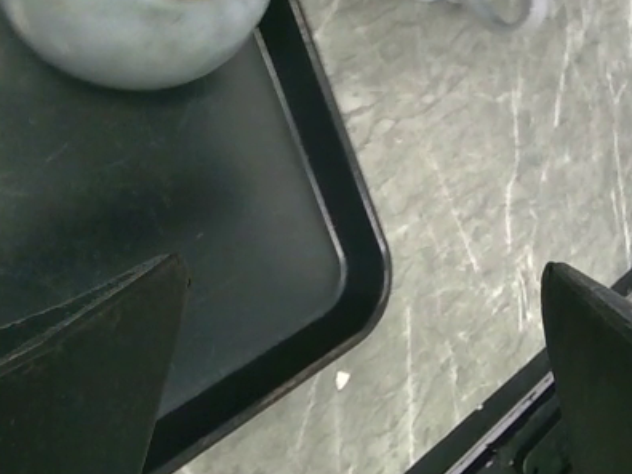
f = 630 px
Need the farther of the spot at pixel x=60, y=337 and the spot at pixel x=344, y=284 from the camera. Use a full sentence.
In terms of distance to the camera, between the spot at pixel x=60, y=337 and the spot at pixel x=344, y=284 the larger belongs to the spot at pixel x=344, y=284.

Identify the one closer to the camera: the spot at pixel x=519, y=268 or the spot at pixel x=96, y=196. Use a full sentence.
Of the spot at pixel x=519, y=268 and the spot at pixel x=96, y=196, the shallower in depth is the spot at pixel x=96, y=196.

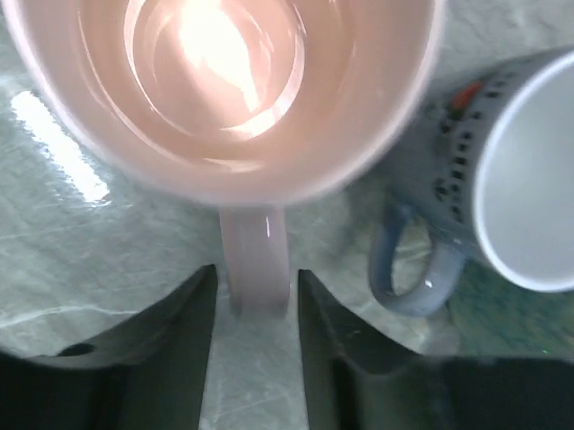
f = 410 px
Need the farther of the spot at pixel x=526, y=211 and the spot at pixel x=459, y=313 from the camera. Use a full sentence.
In terms of distance to the camera, between the spot at pixel x=526, y=211 and the spot at pixel x=459, y=313 the larger belongs to the spot at pixel x=459, y=313.

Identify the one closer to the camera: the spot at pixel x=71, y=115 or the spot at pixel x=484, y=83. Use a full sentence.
Of the spot at pixel x=71, y=115 and the spot at pixel x=484, y=83, the shallower in depth is the spot at pixel x=71, y=115.

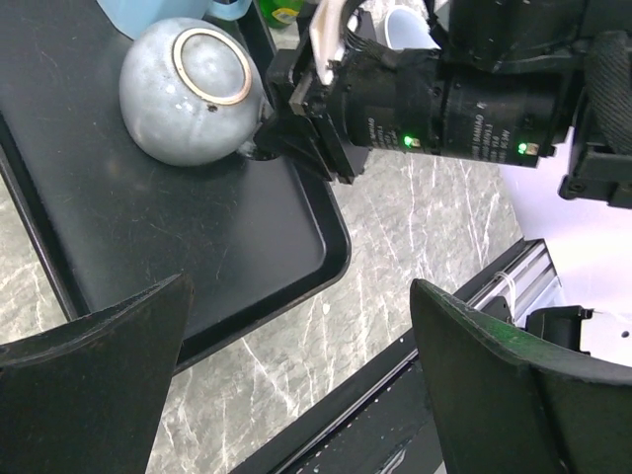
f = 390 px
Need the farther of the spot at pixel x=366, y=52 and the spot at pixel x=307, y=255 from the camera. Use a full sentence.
In terms of distance to the camera, between the spot at pixel x=366, y=52 and the spot at pixel x=307, y=255 the larger belongs to the spot at pixel x=307, y=255.

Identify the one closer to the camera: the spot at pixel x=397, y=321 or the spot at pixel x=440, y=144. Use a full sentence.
Of the spot at pixel x=397, y=321 and the spot at pixel x=440, y=144, the shallower in depth is the spot at pixel x=440, y=144.

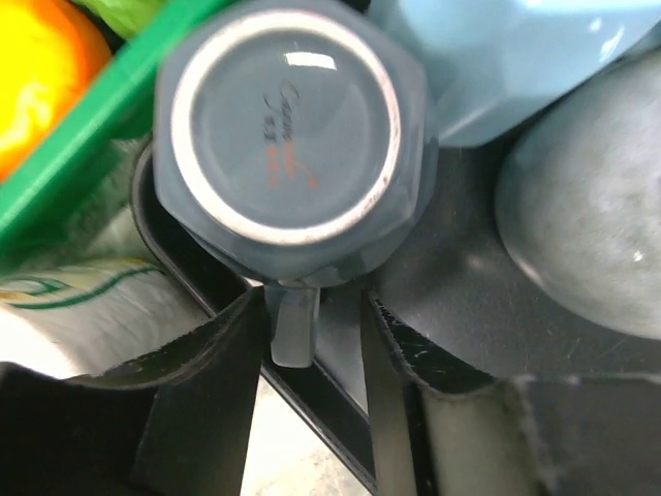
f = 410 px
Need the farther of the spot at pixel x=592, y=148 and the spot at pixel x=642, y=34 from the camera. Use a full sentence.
In terms of distance to the camera, between the spot at pixel x=592, y=148 and the spot at pixel x=642, y=34 the larger belongs to the spot at pixel x=592, y=148.

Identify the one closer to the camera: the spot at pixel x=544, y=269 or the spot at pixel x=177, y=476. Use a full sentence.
Of the spot at pixel x=544, y=269 and the spot at pixel x=177, y=476, the shallower in depth is the spot at pixel x=177, y=476.

